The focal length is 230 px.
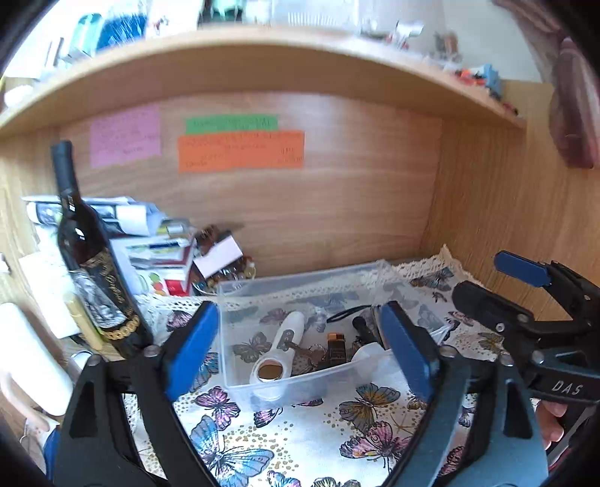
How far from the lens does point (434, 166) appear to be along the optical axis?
1.426ft

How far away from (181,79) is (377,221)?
16.89 inches

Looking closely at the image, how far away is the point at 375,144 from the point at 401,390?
0.400 metres

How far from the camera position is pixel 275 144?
1.136 feet

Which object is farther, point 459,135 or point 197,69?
point 459,135

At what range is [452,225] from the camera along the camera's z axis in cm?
41.5

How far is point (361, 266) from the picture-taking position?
0.341 metres

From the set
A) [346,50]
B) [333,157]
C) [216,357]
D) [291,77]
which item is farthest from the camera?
[333,157]

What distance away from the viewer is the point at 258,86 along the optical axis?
0.857ft

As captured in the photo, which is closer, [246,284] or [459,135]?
[246,284]

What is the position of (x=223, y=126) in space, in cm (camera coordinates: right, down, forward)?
(-11.9, -17.9, 31.0)

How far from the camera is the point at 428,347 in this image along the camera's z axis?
0.072 meters

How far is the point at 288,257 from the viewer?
44.6 centimetres

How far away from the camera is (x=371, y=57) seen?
13.0 cm

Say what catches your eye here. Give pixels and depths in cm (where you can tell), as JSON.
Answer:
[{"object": "shelf", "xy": [263, 60], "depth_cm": 15.2}, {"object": "dark wine bottle", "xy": [90, 270]}, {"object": "clear plastic box", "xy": [300, 281]}, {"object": "small jar", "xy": [225, 270], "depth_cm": 35.1}, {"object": "black cylinder", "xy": [362, 328], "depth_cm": 30.1}]

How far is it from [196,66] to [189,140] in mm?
180

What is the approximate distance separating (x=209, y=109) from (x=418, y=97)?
0.305 m

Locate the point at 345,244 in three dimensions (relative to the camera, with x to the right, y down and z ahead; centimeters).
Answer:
(9.4, 0.5, 47.0)
